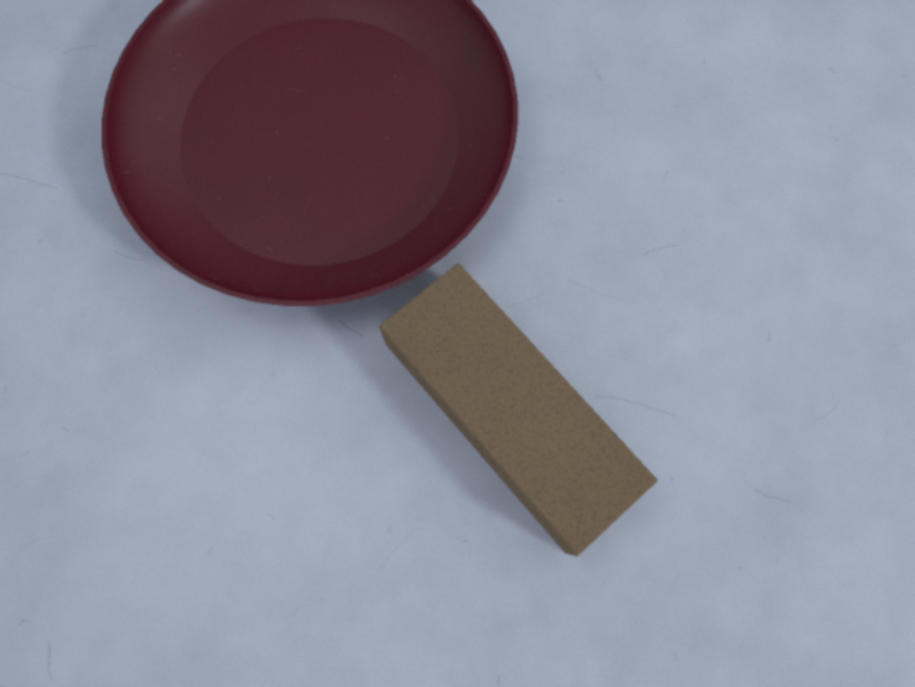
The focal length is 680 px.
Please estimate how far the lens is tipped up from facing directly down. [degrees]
15 deg
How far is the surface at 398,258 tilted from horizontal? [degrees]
33 deg
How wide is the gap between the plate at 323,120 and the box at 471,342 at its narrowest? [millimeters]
8 millimetres
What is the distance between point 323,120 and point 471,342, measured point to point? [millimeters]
169 millimetres
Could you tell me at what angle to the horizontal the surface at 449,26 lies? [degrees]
38 deg
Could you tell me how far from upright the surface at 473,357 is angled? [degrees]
90 deg
